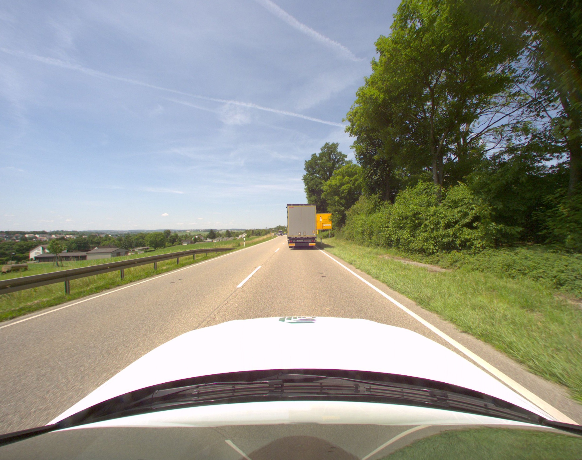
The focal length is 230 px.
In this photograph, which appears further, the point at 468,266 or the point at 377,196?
the point at 377,196

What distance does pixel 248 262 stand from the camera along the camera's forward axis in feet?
39.9

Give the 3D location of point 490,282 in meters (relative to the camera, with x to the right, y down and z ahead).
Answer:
(5.16, 1.34, 5.80)

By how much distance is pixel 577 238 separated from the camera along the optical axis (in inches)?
229

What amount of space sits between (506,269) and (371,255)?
6614 millimetres

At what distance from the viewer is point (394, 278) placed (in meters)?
6.65

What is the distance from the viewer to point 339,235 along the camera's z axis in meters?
35.3

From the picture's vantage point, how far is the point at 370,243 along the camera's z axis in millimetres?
18335

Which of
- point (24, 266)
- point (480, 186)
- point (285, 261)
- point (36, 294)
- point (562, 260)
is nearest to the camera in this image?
point (562, 260)

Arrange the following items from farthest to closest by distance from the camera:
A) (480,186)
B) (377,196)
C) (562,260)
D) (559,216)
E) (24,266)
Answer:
(24,266)
(377,196)
(480,186)
(559,216)
(562,260)

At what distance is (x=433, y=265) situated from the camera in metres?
9.59

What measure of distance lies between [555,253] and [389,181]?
1836 centimetres

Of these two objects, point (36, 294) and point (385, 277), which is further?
point (36, 294)

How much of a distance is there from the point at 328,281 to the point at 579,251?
6.81 m

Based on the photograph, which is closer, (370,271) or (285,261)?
(370,271)

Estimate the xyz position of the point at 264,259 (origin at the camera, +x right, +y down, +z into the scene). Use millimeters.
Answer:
(-1509, 1698, 13205)

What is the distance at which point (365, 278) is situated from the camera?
7364mm

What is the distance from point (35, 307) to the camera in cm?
537

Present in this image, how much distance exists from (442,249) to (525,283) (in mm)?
4664

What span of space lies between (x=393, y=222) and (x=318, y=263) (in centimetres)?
641

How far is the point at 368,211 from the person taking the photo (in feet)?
70.8

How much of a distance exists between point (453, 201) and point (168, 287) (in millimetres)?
11951

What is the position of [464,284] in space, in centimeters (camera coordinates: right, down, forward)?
(454, 141, 587)
